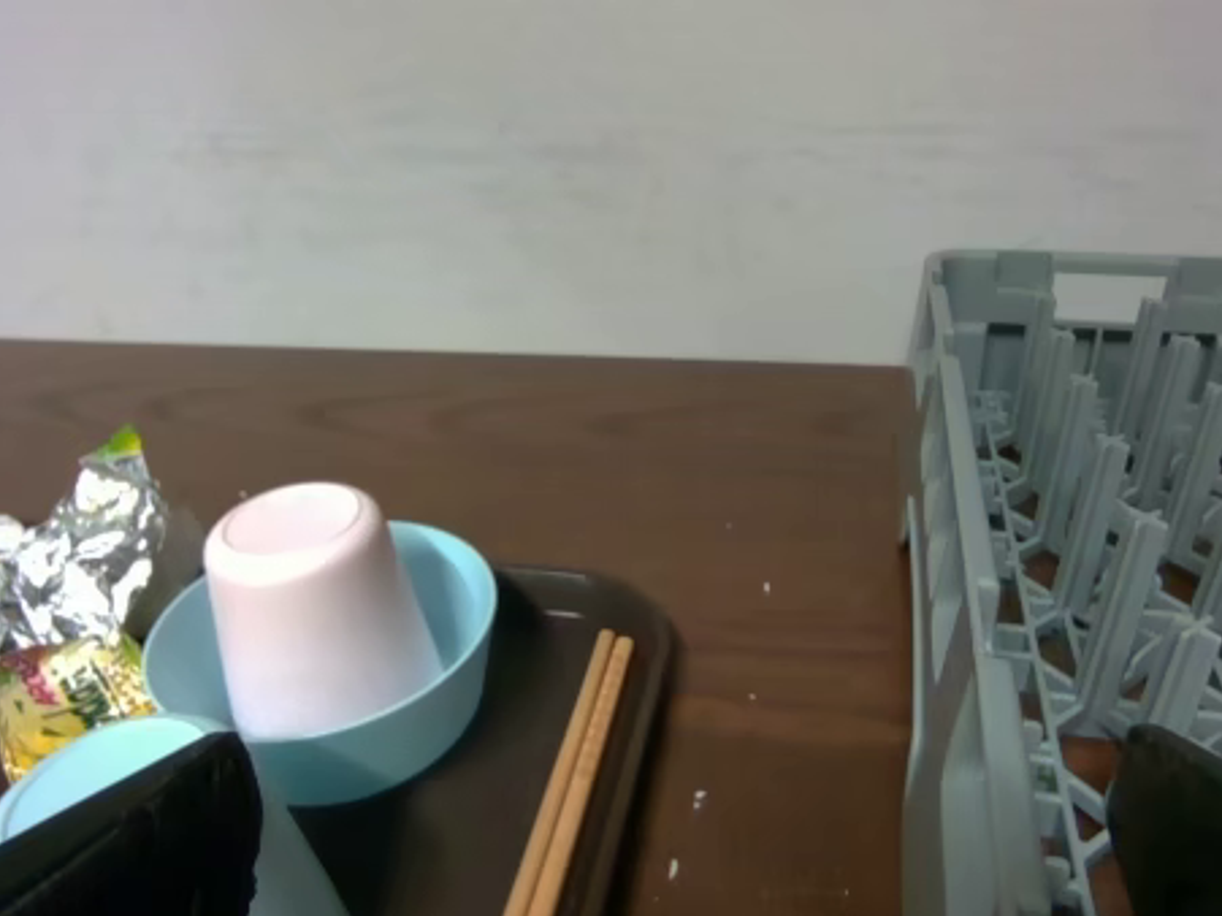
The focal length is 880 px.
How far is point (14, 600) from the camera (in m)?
0.341
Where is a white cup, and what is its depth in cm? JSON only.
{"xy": [321, 621], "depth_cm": 27.5}
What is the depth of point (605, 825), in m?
0.282
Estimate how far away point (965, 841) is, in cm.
19.6
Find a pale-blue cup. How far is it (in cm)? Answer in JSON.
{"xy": [331, 768], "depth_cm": 28.1}
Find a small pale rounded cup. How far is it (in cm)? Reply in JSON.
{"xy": [66, 776], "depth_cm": 20.3}
